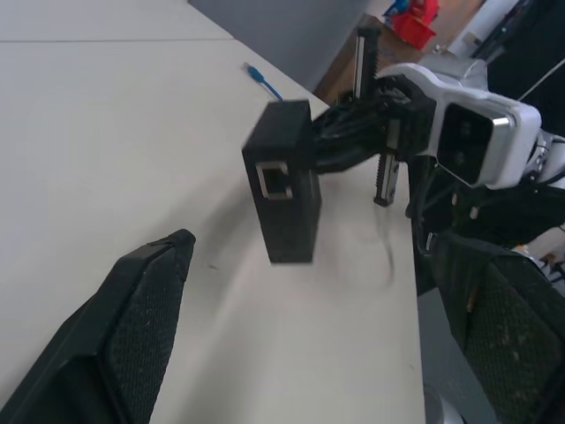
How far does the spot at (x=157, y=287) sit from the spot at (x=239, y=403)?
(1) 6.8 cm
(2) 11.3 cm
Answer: 2
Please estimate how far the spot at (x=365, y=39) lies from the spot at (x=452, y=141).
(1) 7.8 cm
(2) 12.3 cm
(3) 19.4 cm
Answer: 1
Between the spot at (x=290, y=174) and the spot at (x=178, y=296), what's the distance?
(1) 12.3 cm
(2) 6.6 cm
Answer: 2
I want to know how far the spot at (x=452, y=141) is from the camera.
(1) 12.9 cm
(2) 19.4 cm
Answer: 2
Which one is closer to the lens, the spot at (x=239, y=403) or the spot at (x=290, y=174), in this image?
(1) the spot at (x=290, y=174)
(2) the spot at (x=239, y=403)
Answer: 1
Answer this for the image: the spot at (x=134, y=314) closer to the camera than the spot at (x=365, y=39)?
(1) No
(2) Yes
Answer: 2
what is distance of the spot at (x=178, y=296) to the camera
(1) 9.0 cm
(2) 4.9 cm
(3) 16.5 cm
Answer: 1
